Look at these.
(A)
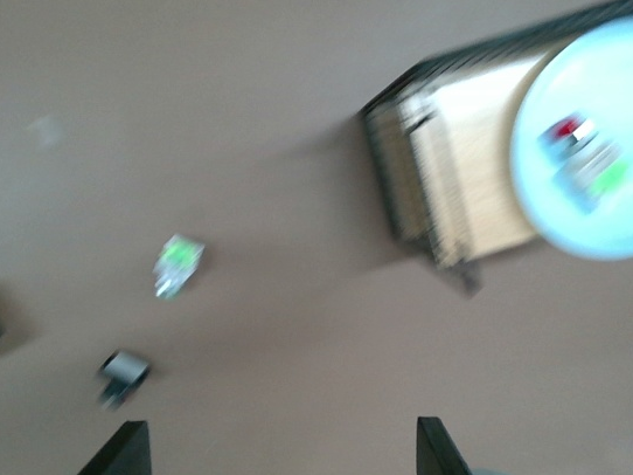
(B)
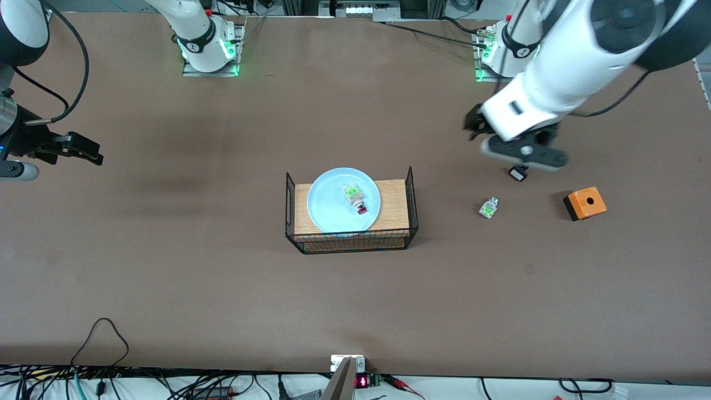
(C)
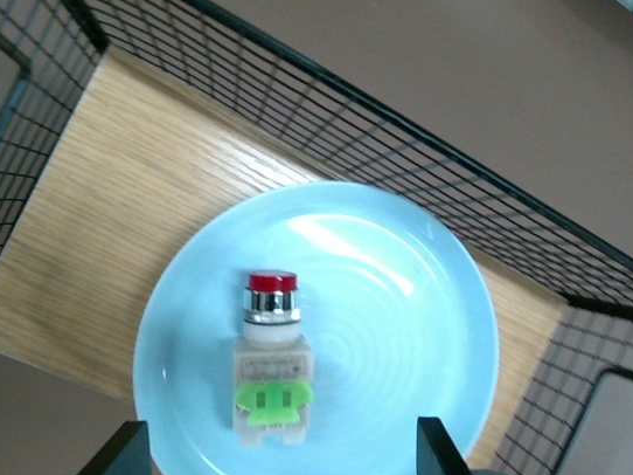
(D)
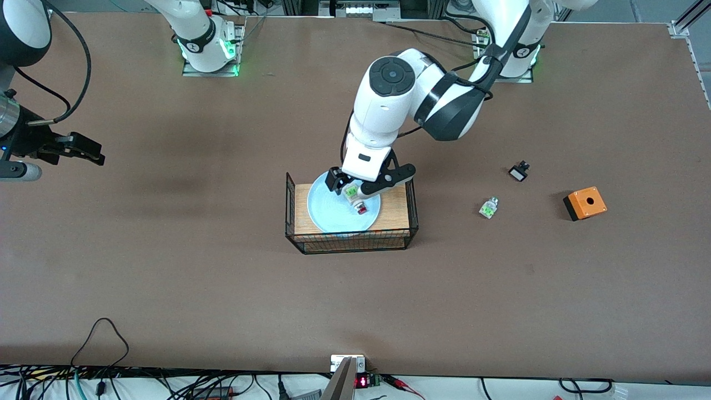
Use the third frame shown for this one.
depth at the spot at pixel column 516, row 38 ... 426 mm
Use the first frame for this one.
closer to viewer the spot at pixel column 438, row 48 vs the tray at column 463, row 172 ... the tray at column 463, row 172
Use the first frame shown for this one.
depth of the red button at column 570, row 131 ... 360 mm
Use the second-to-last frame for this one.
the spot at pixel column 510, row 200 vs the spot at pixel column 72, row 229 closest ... the spot at pixel column 510, row 200
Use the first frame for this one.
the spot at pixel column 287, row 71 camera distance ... 513 mm
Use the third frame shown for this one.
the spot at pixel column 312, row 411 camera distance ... 237 mm
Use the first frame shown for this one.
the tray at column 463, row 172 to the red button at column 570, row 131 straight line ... 86 mm
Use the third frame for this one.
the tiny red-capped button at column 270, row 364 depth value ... 214 mm
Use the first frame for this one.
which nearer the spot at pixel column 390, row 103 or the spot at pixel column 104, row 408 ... the spot at pixel column 390, row 103
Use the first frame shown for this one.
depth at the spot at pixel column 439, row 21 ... 513 mm
